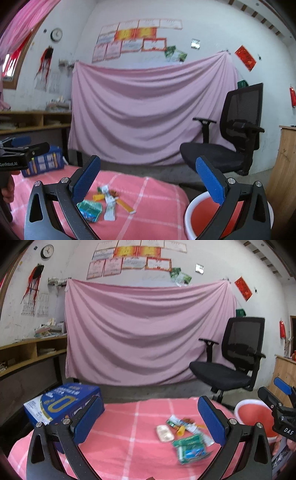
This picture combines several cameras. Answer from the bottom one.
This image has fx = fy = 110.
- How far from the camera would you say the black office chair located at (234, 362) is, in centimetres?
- roughly 83.7cm
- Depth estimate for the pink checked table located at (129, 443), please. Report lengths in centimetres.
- roughly 19.1cm
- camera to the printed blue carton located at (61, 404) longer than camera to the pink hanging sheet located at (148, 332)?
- no
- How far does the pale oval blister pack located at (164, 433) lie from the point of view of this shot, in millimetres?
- roughly 218mm
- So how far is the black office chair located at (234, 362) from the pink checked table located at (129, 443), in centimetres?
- roughly 108.0cm
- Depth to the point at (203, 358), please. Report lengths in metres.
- roughly 1.040m
